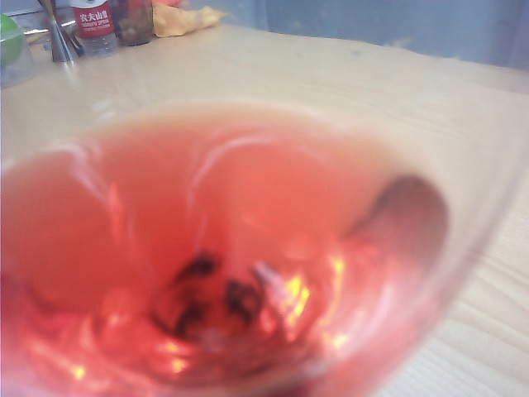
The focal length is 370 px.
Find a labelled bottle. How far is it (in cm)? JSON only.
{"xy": [92, 14], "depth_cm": 67.0}
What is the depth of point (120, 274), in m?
0.236
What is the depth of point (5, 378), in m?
0.182
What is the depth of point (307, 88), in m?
0.482
